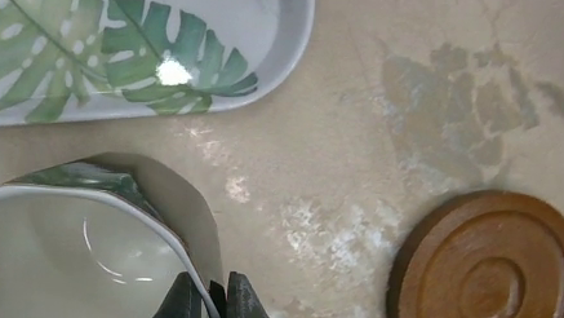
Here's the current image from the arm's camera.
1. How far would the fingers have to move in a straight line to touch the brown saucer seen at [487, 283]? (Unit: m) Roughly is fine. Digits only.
0.18
